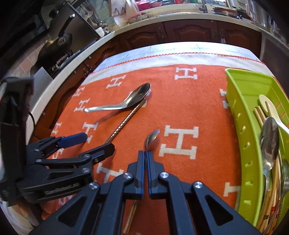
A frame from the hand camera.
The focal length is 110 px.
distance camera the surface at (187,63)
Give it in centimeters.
21.7 cm
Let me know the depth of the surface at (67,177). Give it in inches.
2.7 in
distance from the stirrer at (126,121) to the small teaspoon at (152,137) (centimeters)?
6.0 cm
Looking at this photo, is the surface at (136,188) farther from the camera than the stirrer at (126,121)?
no
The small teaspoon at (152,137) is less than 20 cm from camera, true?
yes
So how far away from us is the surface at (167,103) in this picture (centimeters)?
17.3 cm
